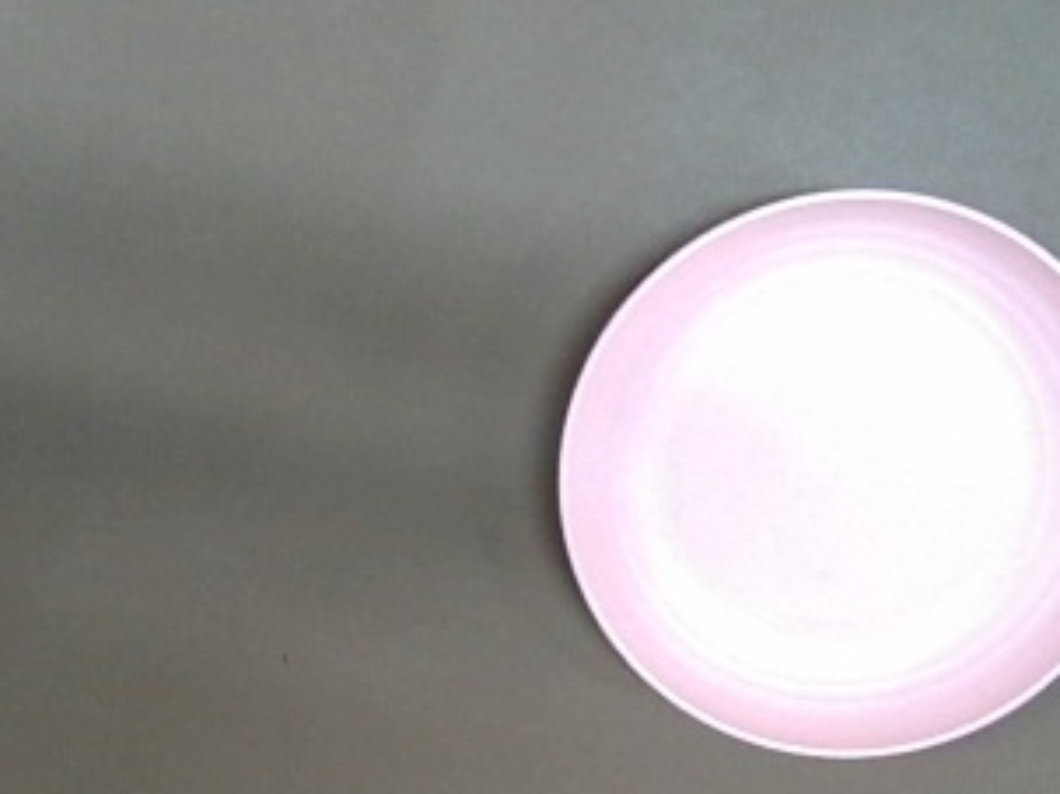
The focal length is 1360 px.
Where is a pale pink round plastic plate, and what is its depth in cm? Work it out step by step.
Pixel: (858, 459)
Endpoints: (855, 194), (855, 753)
Size in pixels = 753 - 194 = 559 px
Actual size: about 19.5 cm
Distance from the camera = focal length * actual size / size in pixels = 1360 * 19.5 / 559 = 47.4 cm
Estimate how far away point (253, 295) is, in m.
0.498
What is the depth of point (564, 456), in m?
0.470
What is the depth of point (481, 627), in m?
0.512
